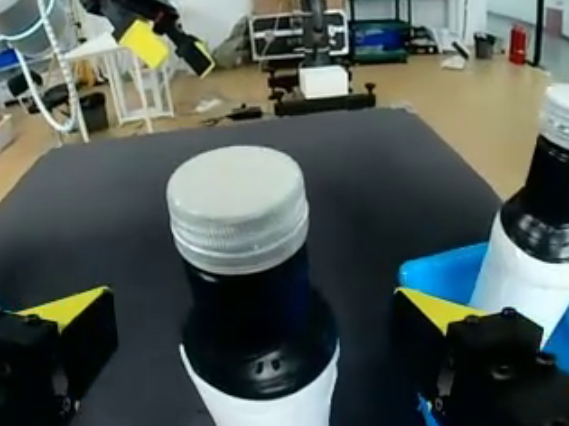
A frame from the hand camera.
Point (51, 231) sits 41.5 centimetres from the camera.
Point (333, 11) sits 317.1 centimetres from the camera.
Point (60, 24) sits 44.0 centimetres from the camera.
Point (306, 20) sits 224.5 centimetres from the camera.
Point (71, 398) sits 7.3 centimetres from the camera.
